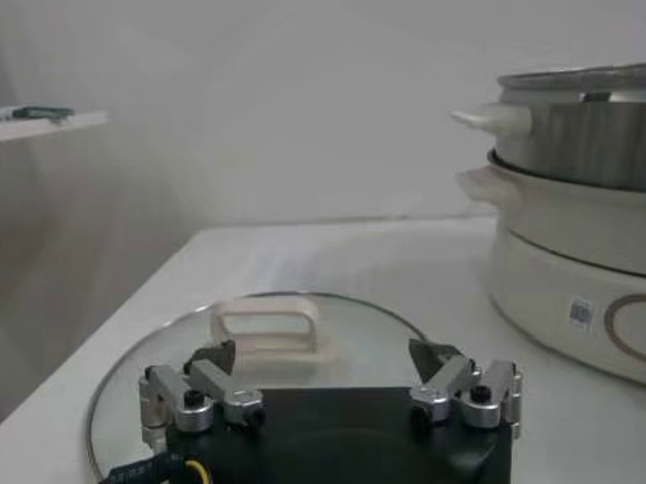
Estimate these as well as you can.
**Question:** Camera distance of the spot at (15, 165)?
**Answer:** around 75.1 centimeters

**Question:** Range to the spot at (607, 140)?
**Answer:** around 28.4 centimeters

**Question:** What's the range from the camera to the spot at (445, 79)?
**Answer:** around 65.5 centimeters

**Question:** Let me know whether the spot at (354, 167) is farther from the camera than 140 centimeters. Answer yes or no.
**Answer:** no

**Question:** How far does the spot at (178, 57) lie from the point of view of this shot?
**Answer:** around 67.2 centimeters

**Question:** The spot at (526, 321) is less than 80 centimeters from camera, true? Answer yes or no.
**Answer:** yes

